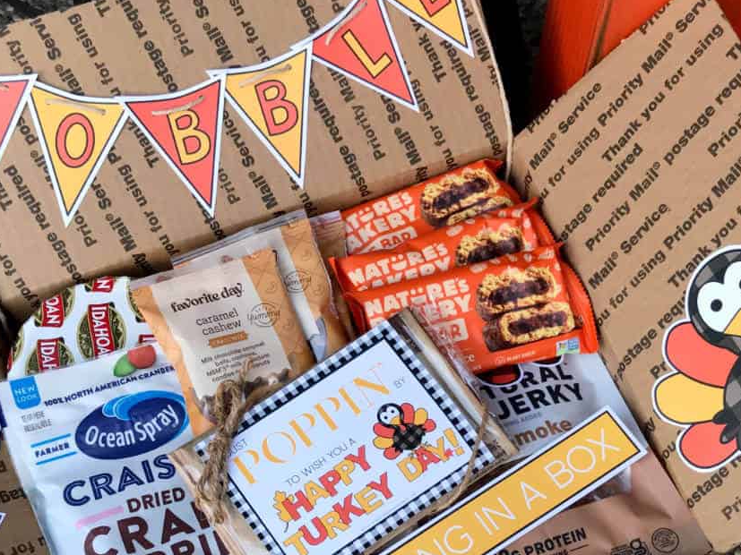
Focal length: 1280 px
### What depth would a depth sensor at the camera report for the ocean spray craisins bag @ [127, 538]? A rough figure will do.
65 cm or so.

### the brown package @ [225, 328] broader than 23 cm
No.

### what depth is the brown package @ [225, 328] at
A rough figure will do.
Maybe 68 cm.

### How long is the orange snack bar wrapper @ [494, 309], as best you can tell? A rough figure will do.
About 13 cm, I think.

